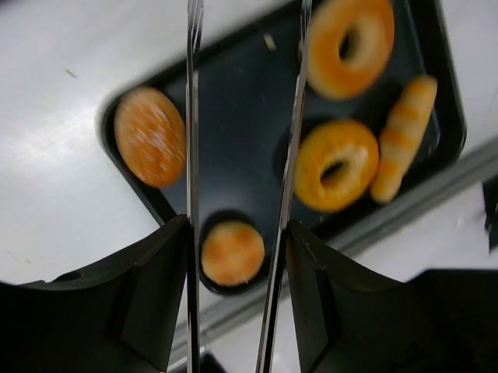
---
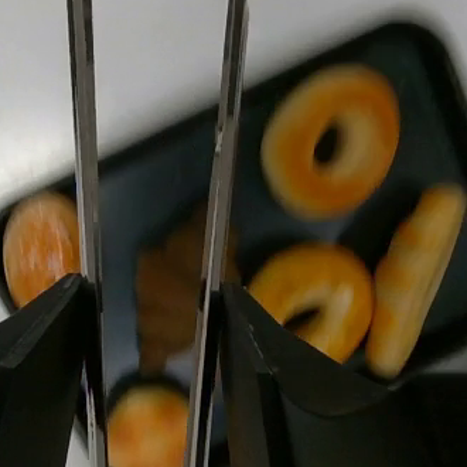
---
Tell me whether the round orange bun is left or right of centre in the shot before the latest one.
right
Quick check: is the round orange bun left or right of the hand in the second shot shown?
left
